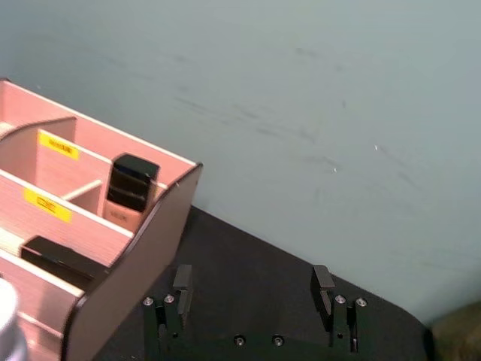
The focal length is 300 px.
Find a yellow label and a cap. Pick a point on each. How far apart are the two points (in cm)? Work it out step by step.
Yellow label: pixel (42, 202), depth ≈ 25.3 cm
Cap: pixel (132, 173), depth ≈ 25.6 cm
Offset across the image ≈ 8.2 cm
Depth offset = 25.6 - 25.3 = 0.3 cm
Straight-line distance = √(offset across the image² + depth offset²) = √(8.2² + 0.3²) = 8.2 cm
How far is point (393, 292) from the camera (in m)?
0.46
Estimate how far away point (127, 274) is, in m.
0.24
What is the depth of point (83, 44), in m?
0.50
